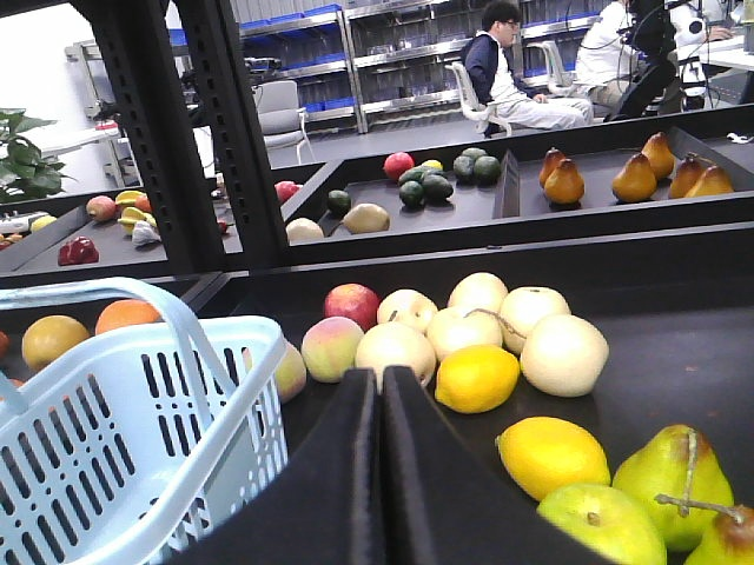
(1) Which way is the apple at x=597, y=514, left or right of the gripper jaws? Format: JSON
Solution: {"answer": "right"}
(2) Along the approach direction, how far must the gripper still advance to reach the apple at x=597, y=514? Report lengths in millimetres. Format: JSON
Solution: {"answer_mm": 179}
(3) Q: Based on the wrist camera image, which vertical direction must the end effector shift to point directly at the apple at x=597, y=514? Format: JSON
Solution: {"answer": "down"}
